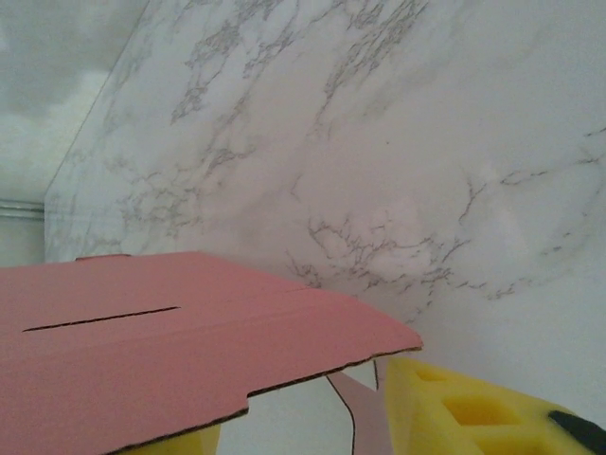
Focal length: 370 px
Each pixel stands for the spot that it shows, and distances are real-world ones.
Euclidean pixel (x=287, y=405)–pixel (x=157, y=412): 18 centimetres
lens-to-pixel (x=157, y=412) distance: 6 centimetres
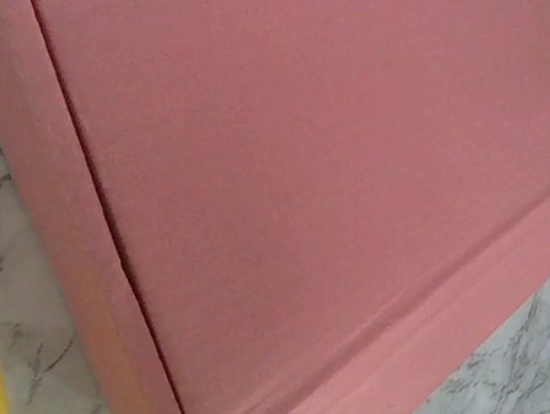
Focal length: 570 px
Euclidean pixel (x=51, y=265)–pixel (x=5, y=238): 1 centimetre
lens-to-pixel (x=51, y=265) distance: 11 centimetres
